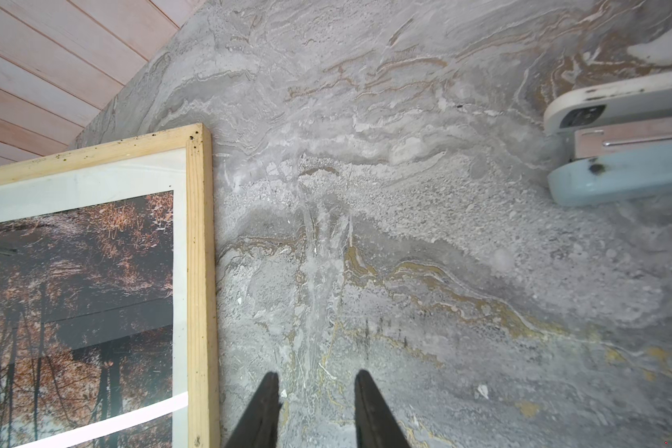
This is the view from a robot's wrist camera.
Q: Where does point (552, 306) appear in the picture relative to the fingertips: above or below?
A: above
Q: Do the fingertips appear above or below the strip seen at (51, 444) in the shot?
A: above
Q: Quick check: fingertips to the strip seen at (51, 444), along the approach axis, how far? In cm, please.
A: about 9.3 centimeters
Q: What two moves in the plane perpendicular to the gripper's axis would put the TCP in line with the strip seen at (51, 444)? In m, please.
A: 0.268 meters left, 0.216 meters down
